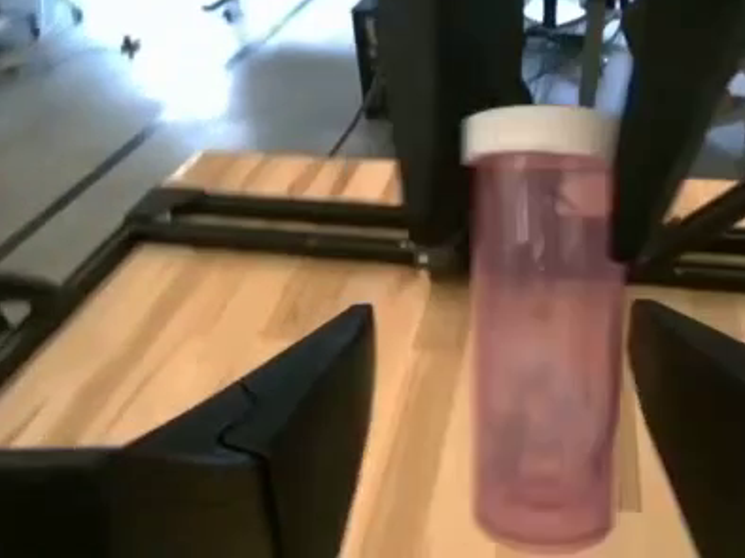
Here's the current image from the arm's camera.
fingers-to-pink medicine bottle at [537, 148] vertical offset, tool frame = Up: 3.7 centimeters.
